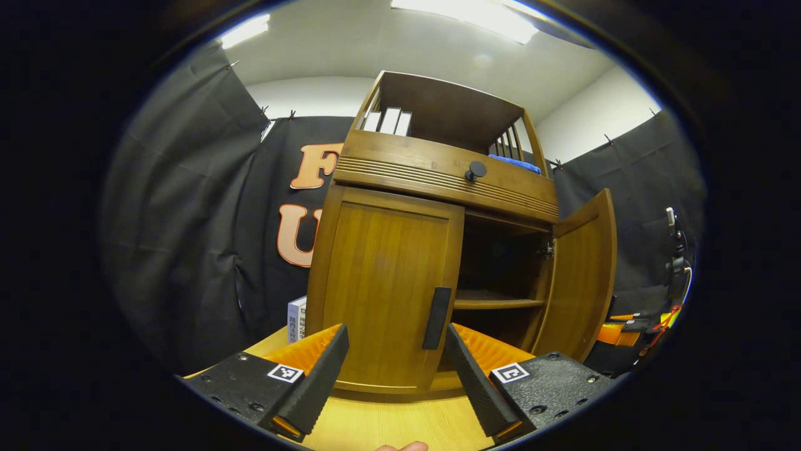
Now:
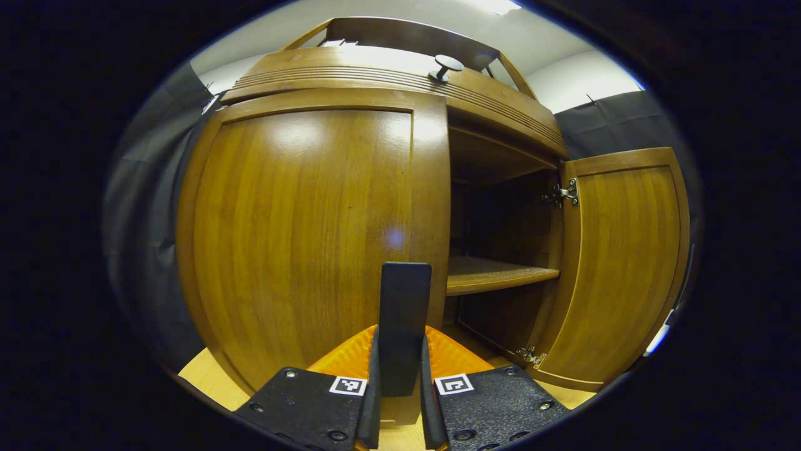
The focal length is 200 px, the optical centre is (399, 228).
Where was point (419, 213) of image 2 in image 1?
[455, 263]
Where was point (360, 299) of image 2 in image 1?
[425, 299]
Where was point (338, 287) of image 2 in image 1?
[417, 292]
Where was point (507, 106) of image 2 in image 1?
[514, 192]
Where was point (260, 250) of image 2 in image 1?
[383, 274]
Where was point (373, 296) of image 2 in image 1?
[431, 298]
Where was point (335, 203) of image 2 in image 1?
[420, 256]
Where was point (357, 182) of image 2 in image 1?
[430, 248]
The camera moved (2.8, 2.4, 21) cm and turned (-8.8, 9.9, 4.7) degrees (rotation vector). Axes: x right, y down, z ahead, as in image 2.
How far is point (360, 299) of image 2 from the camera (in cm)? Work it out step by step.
Same point in image 1: (425, 299)
Lens distortion: too large to triangulate
Depth by eye ≈ 15.0 cm
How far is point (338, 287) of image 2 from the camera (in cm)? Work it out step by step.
Same point in image 1: (417, 292)
Lens distortion: too large to triangulate
Depth by eye ≈ 14.5 cm
